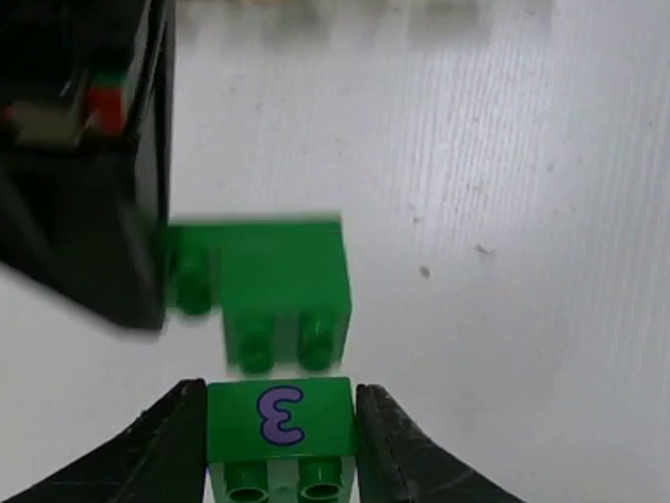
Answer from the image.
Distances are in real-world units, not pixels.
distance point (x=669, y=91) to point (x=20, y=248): 25.8 centimeters
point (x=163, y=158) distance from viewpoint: 16.0 centimeters
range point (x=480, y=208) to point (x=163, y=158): 18.2 centimeters
